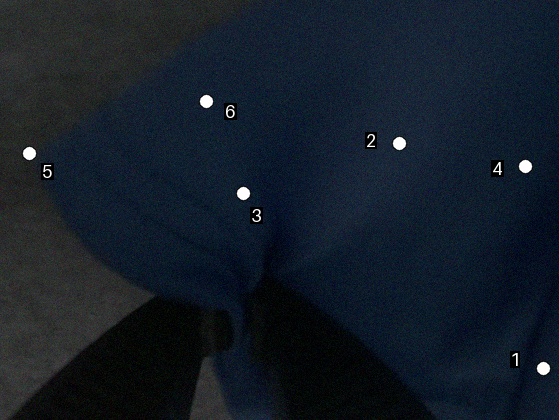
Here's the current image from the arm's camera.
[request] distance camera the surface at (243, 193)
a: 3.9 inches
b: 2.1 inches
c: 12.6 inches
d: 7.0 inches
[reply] a: 3.9 inches
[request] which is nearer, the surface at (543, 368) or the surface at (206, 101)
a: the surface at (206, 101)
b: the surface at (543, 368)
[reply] a: the surface at (206, 101)
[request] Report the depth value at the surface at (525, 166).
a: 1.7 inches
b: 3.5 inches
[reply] b: 3.5 inches
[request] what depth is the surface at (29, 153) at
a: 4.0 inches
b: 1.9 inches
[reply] a: 4.0 inches
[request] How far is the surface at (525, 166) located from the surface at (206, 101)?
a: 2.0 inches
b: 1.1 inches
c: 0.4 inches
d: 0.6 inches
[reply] a: 2.0 inches
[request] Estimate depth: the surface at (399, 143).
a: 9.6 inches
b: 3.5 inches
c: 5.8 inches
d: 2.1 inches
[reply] b: 3.5 inches
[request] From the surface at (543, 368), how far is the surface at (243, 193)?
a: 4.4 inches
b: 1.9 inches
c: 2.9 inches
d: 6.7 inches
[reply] c: 2.9 inches
